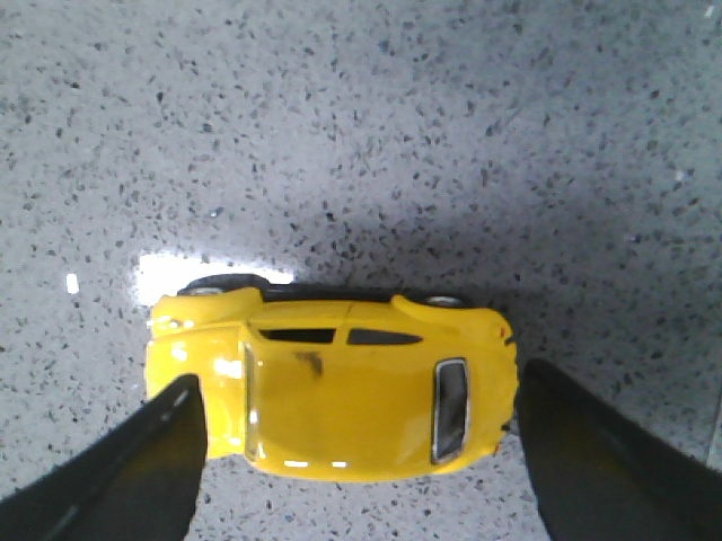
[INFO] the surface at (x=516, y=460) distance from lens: 0.170 metres
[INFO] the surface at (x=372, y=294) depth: 0.167 metres
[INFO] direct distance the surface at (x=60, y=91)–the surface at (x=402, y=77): 0.102 metres
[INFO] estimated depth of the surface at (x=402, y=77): 0.159 metres
